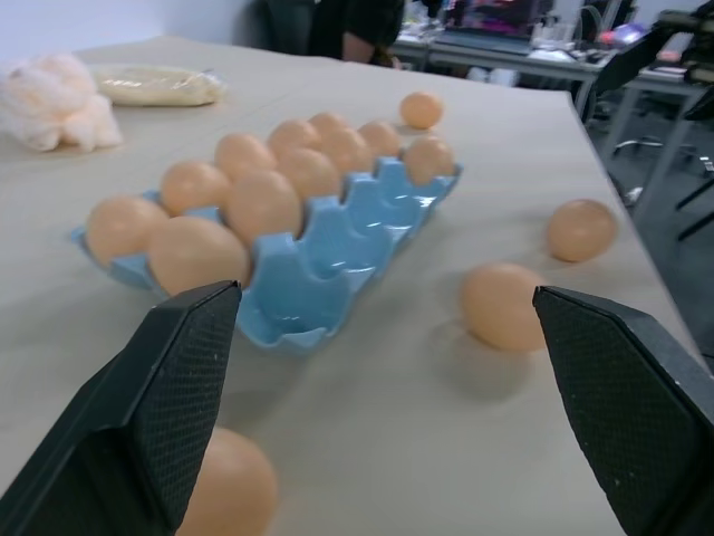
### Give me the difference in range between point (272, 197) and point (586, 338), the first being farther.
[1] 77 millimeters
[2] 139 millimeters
[2]

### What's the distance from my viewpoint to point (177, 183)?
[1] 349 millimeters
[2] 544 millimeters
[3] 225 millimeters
[3]

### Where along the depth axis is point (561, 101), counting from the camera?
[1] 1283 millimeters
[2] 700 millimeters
[2]

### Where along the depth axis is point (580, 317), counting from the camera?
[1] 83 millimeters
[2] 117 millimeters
[1]

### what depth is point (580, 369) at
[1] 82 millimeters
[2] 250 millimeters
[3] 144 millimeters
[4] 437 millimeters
[1]

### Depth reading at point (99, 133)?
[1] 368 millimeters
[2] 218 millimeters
[1]

